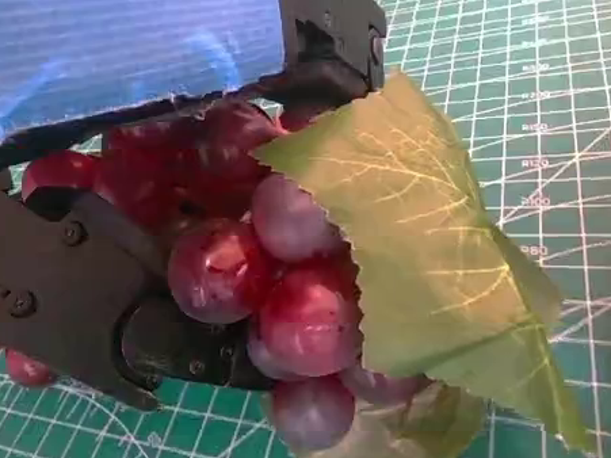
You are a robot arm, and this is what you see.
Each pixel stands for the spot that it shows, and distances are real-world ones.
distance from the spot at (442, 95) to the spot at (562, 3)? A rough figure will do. About 3 inches, straight-line.
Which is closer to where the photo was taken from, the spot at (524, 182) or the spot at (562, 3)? I'd say the spot at (524, 182).
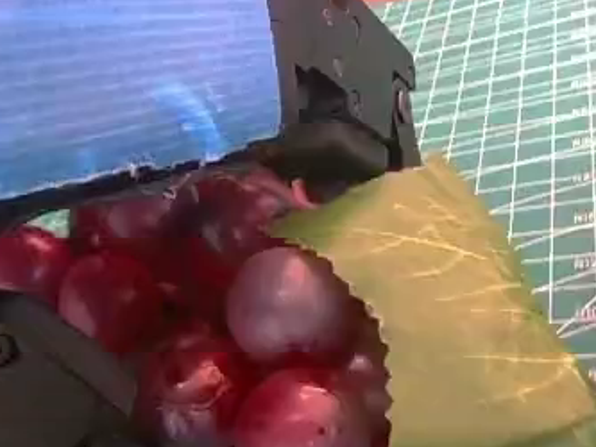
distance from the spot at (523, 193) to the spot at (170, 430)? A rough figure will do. About 5 inches, straight-line.
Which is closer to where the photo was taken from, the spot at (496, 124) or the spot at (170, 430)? I'd say the spot at (170, 430).
